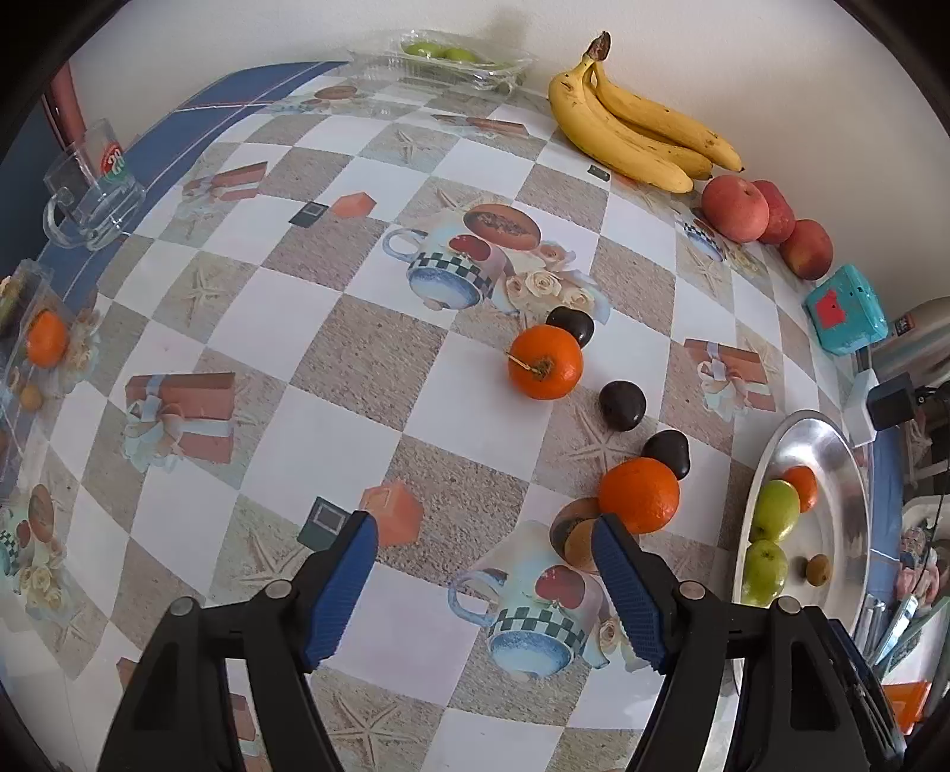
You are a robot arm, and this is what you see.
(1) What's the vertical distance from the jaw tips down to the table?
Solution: The tips are 4.0 cm up.
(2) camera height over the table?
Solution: It's 17.3 cm up.
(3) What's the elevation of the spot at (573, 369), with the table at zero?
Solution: It's 2.9 cm up.
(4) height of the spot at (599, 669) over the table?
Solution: It's 0.0 cm up.
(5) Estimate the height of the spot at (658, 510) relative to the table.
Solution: It's 3.2 cm up.
